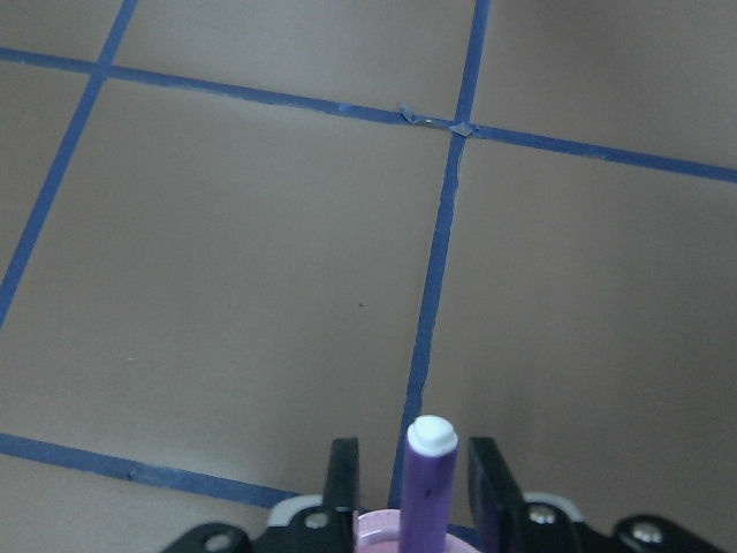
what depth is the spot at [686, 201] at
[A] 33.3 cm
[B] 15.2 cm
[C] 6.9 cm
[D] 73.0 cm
A
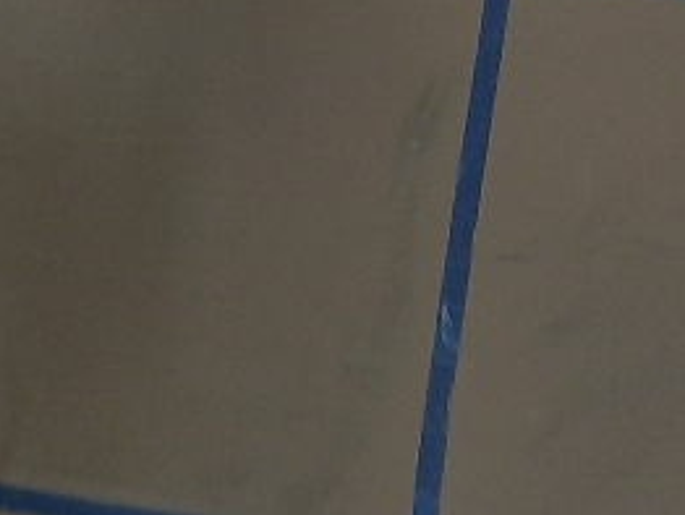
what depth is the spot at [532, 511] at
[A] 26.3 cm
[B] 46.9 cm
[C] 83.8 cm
B
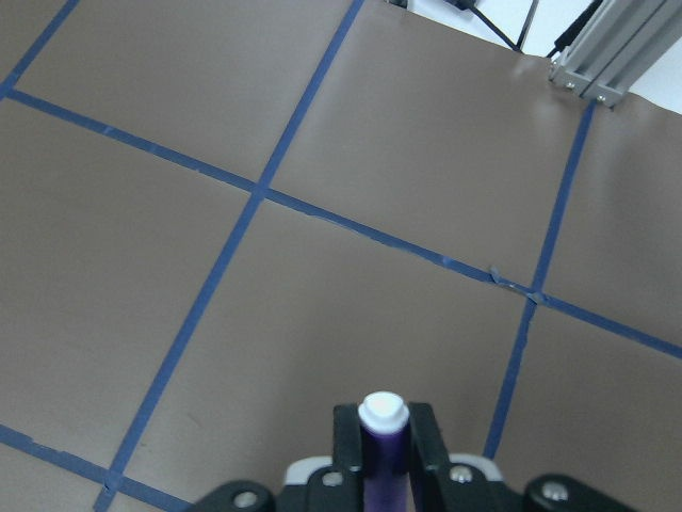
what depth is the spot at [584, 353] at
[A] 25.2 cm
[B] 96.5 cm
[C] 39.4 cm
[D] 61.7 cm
C
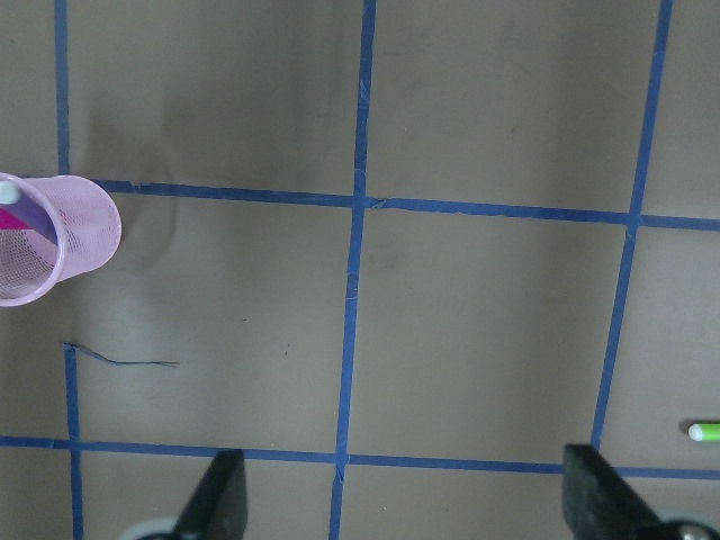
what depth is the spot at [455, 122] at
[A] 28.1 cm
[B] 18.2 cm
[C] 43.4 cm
C
